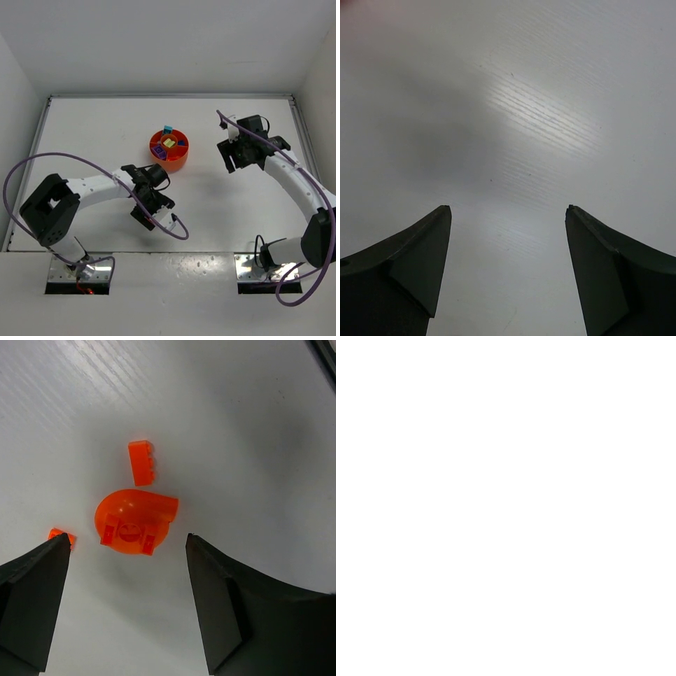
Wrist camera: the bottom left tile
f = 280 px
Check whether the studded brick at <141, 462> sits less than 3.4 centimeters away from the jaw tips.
No
